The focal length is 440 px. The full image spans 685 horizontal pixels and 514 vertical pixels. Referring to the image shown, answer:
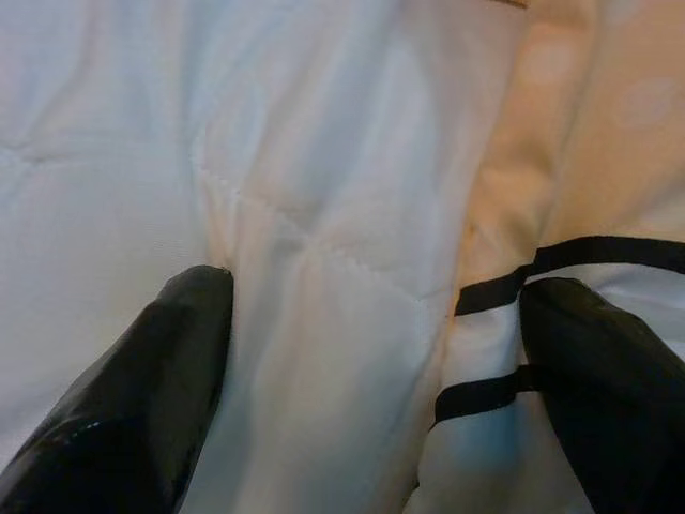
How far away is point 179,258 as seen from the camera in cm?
10.0

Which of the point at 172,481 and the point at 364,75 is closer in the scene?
the point at 172,481

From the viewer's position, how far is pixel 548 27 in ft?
0.293

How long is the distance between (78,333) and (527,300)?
0.096 m

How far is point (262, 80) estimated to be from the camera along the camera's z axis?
103 mm

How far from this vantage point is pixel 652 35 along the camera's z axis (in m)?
0.085

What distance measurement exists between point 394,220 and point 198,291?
0.042m

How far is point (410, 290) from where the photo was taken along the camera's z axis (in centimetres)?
9.1

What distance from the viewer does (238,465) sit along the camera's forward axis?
0.089 m

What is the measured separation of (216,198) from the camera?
0.099m

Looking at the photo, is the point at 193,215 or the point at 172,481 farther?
the point at 193,215

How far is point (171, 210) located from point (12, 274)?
0.036 metres

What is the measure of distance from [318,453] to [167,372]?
1.49 inches

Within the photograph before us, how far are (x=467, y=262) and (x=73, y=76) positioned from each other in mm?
101

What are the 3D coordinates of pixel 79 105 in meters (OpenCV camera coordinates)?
(-0.062, -0.036, 0.101)

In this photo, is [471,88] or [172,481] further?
[471,88]

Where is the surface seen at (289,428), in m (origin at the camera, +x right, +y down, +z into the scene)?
(-0.012, 0.034, 0.088)

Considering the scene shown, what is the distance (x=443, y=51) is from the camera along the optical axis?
0.100 metres

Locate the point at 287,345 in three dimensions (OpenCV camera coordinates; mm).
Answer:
(-13, 18, 93)

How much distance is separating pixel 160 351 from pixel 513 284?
67 mm

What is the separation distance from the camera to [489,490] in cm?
8.3
